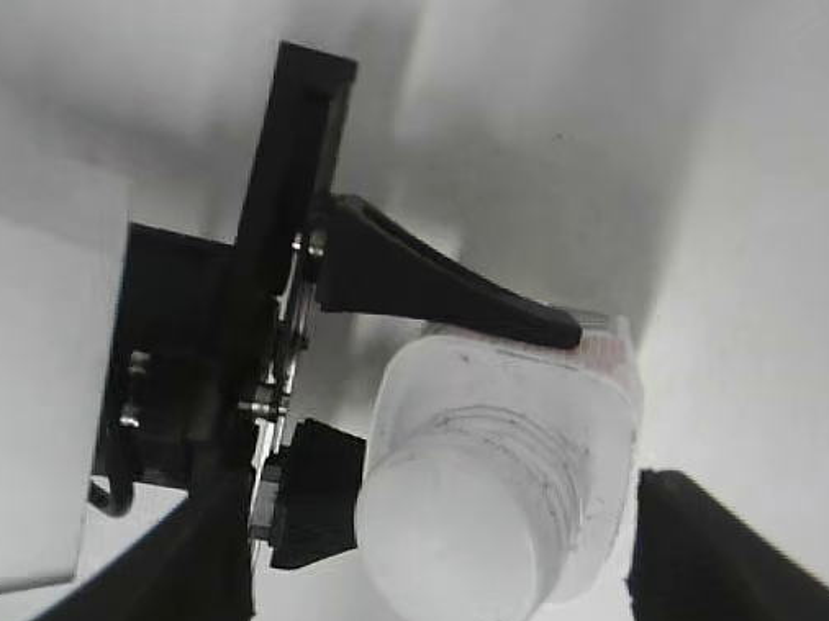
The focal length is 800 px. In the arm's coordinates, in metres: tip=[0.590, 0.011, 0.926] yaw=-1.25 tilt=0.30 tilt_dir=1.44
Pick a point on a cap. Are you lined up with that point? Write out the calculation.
Cap: pixel (457, 533)
Going straight down, the gripper lands at: (479, 463)
Offset right in the picture ≈ -0.003 m
Offset up in the picture ≈ -0.012 m
Picture right, in the arm's axes = (cos(yaw), sin(yaw)) = (cos(-1.25), sin(-1.25)) = (0.315, -0.949)
Picture up, in the arm's axes = (-sin(yaw), cos(yaw)) = (0.949, 0.315)
Move = offset right × picture right + offset up × picture up = -0.003 × (0.315, -0.949) + (-0.012) × (0.949, 0.315) = (-0.012, -0.001) m
Target = tip + move = (0.590, 0.011) + (-0.012, -0.001) = (0.578, 0.010) m
Distance to move = √((-0.012)² + (-0.001)²) = 0.012 m
Lined up (within 0.02 m)? 0.012 < 0.02, so yes
